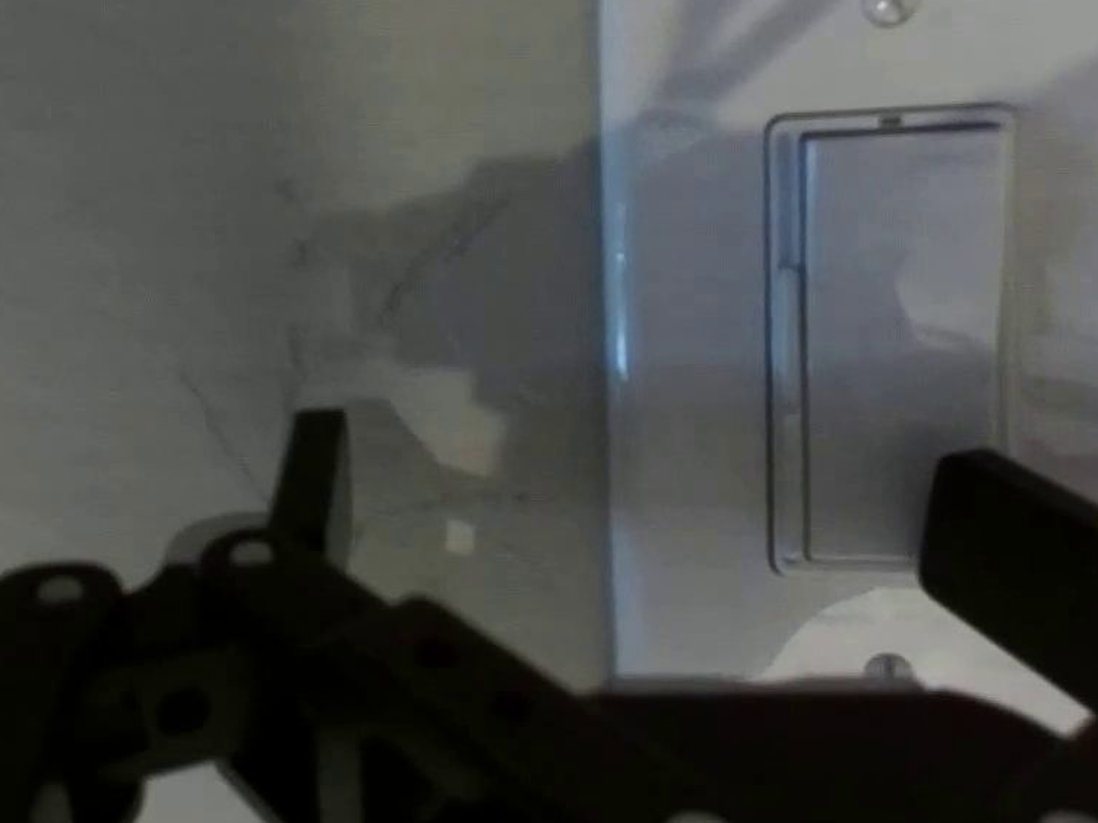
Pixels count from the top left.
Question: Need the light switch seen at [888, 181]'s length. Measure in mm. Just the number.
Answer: 63

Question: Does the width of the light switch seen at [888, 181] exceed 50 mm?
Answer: no

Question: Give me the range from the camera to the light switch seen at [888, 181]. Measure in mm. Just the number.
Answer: 149

